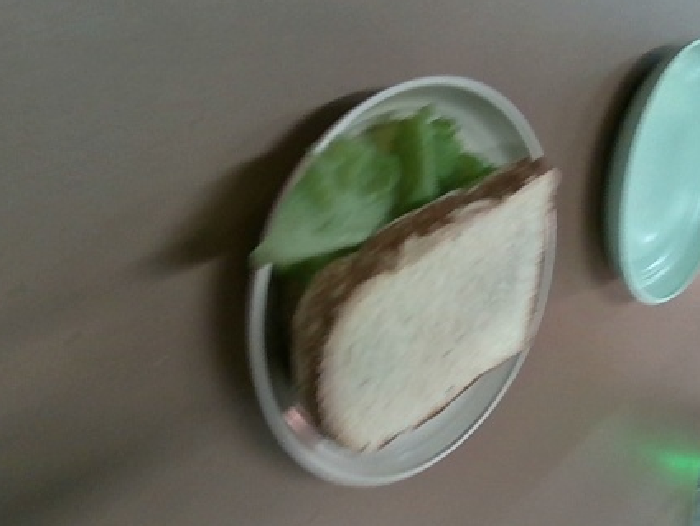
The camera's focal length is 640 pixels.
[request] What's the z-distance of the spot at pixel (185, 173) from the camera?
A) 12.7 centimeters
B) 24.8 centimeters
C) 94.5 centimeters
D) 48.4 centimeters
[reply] B
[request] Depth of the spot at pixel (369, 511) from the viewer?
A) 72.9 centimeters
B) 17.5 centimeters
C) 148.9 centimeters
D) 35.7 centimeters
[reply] D
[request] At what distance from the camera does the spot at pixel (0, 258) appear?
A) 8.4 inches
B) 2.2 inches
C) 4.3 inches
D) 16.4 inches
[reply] A
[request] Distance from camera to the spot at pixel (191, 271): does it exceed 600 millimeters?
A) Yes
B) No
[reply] B
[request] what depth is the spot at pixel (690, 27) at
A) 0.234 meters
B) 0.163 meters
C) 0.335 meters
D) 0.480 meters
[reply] D
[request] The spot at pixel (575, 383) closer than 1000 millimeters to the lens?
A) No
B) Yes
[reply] B
